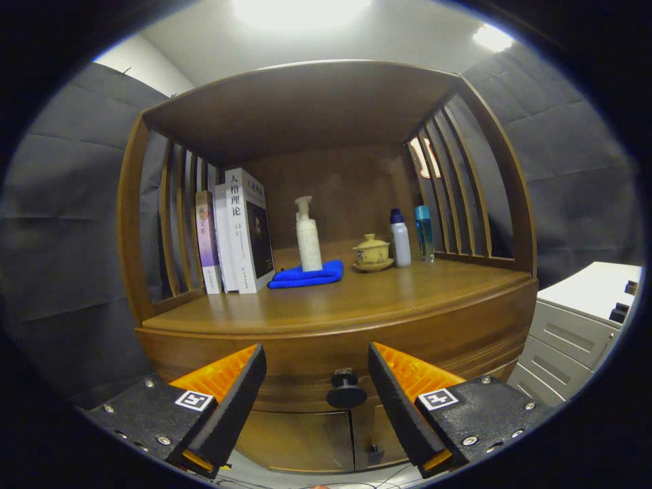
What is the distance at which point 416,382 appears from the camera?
85 mm

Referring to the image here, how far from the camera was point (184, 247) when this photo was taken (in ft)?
1.15

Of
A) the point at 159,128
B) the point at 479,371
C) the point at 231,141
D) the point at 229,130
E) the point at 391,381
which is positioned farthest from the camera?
the point at 231,141

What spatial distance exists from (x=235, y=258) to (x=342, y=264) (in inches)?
9.37

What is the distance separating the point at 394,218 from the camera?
448mm

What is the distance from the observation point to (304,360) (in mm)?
195

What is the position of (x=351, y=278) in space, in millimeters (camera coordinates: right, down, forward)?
(47, 72, 402)

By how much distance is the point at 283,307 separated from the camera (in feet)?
0.91

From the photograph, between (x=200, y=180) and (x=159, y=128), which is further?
(x=200, y=180)

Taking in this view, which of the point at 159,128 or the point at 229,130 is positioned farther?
the point at 229,130

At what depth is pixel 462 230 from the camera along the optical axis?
38.1cm

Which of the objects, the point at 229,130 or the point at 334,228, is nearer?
the point at 229,130

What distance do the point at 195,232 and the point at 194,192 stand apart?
101 mm

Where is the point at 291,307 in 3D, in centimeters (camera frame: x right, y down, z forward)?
(-4.3, 9.2, 27.2)

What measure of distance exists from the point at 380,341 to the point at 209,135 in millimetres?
499

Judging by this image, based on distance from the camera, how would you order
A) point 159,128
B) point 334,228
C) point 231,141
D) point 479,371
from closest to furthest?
point 479,371 → point 159,128 → point 231,141 → point 334,228

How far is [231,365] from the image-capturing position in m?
0.11

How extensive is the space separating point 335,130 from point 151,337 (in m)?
0.56

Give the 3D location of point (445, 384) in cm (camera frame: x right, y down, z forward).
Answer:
(5.9, 7.6, 7.4)

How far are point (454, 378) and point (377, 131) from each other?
554 mm

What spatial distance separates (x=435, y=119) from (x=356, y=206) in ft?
1.05

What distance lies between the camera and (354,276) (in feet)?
1.40

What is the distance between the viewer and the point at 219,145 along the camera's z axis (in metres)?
0.42
